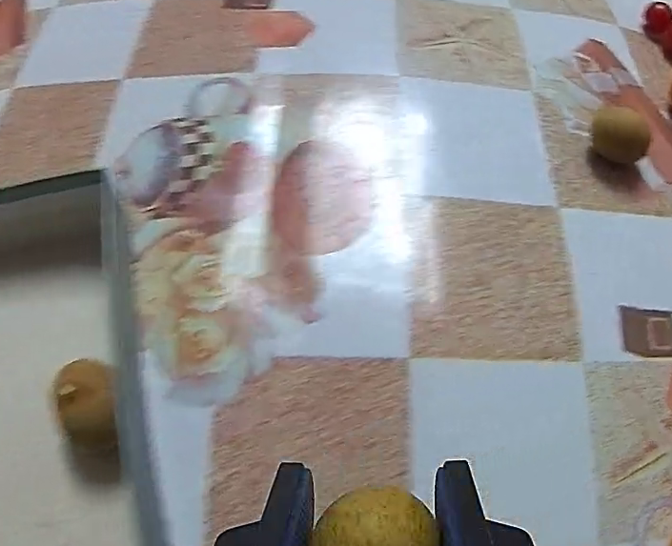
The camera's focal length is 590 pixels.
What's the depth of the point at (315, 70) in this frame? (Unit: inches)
10.0in
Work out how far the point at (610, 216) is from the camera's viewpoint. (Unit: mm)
222mm
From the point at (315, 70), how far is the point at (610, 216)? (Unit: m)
0.143m
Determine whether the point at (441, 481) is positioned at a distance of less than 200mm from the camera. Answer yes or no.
Yes
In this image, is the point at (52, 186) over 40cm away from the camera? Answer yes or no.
No
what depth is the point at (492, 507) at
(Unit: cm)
16.9cm
